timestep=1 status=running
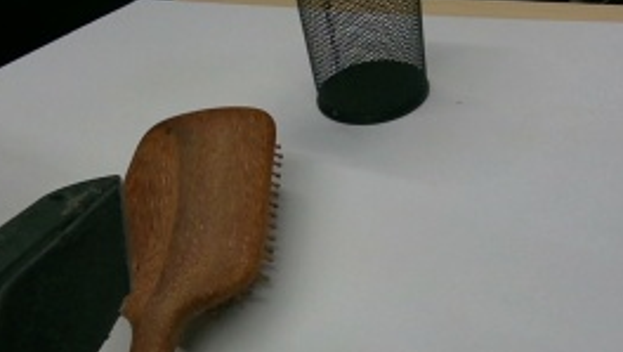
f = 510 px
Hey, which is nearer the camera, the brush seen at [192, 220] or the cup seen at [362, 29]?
the brush
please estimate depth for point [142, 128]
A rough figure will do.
16 in
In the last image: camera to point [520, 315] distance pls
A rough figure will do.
8 in
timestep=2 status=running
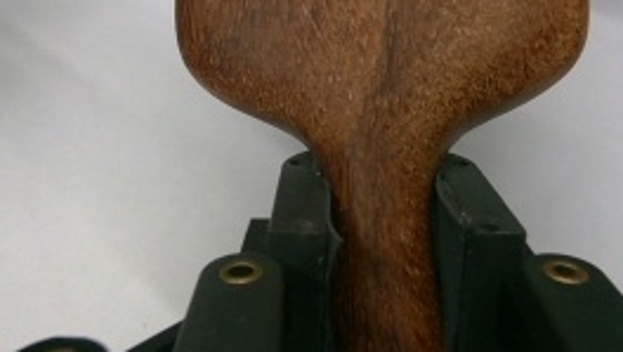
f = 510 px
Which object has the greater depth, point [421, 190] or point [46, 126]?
point [46, 126]
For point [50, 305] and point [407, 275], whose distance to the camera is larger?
point [50, 305]
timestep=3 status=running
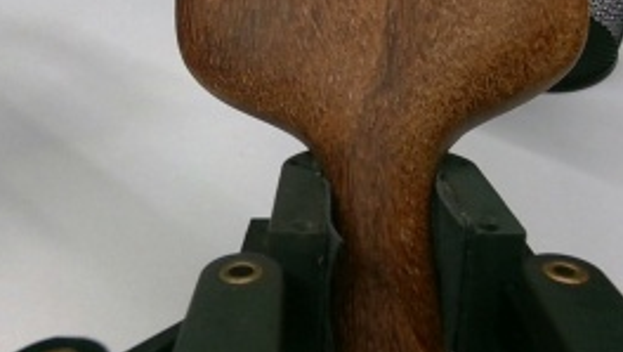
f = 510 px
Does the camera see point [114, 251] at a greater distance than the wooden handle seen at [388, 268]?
yes
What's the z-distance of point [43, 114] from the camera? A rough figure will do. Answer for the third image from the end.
18 in
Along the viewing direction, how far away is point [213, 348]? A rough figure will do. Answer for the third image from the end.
9 in
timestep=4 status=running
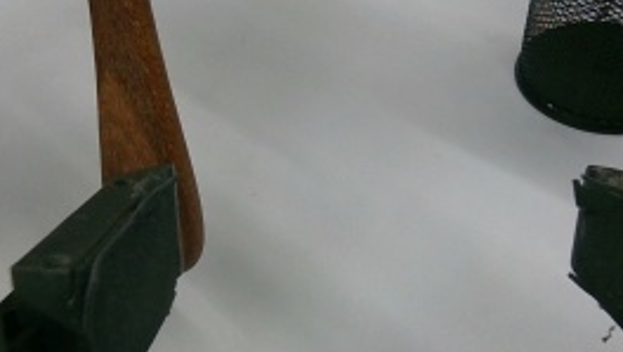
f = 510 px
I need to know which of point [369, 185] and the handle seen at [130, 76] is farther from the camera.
point [369, 185]
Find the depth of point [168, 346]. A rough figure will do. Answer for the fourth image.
8 in
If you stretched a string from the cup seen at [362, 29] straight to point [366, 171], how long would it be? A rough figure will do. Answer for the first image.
3 in
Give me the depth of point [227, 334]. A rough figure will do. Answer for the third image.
2 in
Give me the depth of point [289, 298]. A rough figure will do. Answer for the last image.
8 in
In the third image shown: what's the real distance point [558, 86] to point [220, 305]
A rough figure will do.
10 in
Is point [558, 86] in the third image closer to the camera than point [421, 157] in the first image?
yes
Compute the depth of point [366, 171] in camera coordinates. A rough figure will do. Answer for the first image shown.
12 in
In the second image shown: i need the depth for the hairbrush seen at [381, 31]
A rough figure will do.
3 in
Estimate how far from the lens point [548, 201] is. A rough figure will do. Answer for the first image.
10 in
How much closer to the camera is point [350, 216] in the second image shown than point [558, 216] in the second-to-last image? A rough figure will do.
5 in
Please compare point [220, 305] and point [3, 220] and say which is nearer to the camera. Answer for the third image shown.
point [220, 305]
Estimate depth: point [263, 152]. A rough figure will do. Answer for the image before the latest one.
10 in
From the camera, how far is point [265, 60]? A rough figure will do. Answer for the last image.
12 in
